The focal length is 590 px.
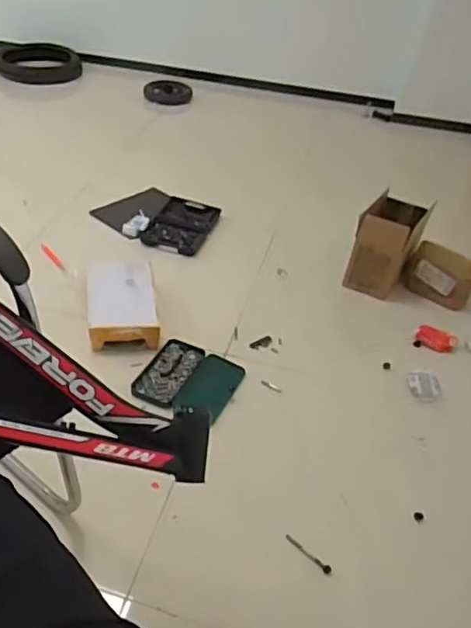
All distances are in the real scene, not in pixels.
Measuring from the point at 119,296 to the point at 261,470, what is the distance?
686 mm

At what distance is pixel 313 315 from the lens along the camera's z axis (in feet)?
6.148

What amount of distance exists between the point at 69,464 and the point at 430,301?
132.1 cm

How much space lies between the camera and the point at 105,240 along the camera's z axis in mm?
2022

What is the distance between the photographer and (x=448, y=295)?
194.6cm

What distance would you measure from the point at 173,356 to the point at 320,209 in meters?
1.114

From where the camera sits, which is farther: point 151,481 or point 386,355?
point 386,355

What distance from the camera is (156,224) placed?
7.090 ft

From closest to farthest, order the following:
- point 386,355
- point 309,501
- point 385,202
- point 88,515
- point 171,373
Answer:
point 88,515 < point 309,501 < point 171,373 < point 386,355 < point 385,202

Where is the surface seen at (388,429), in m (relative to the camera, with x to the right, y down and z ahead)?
(0.388, 0.303, 1.562)

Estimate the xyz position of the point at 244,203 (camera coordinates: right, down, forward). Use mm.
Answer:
(25, -428, 2481)

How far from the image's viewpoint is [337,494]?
4.501 ft

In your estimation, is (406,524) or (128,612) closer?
(128,612)

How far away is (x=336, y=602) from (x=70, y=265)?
1.278 m

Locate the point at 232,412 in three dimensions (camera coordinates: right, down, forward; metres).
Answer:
(-0.009, 0.254, 1.505)

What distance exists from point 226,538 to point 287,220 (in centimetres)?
143.2

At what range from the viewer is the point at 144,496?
1.247 m

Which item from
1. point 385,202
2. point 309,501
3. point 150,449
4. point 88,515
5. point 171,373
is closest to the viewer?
point 150,449

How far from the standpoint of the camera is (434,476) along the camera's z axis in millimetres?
1422

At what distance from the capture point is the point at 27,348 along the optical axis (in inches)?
31.99

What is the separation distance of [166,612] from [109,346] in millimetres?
776

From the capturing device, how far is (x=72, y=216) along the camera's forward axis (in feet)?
7.038
